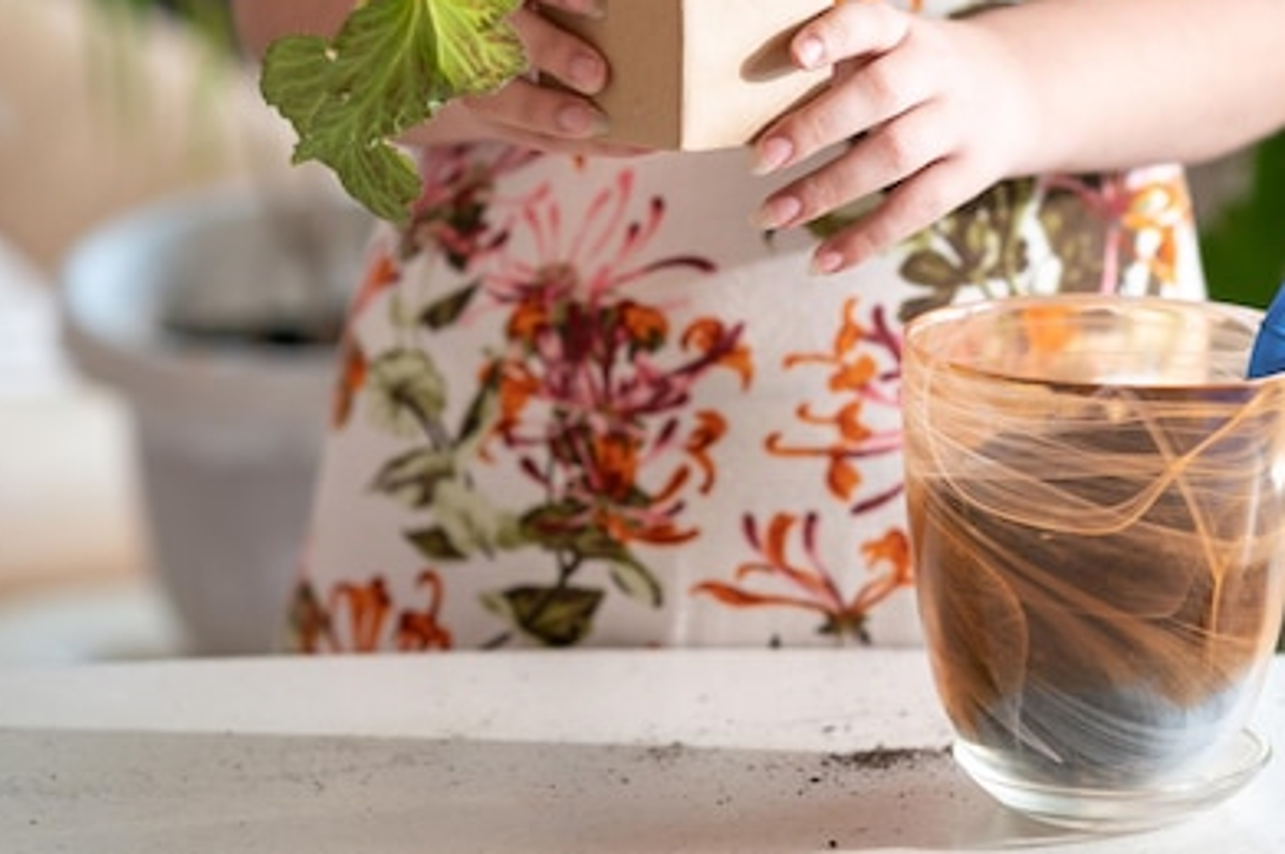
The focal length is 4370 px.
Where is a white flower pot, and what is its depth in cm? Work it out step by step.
Location: (221, 382)
Edge pixels: (215, 188), (228, 651)
Apparent size = √((228 − 215)² + (651 − 188)²) = 463 px
Real size ≈ 34.1 cm
Distance = focal length × real size ÷ apparent size = 4370 × 34.1 ÷ 463 = 321.9 cm
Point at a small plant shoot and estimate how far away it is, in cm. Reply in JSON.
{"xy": [468, 4], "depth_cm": 133.1}
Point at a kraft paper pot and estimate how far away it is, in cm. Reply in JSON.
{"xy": [698, 8], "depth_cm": 140.2}
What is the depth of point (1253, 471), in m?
1.394
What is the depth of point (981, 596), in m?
1.412
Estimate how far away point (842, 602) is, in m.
1.689
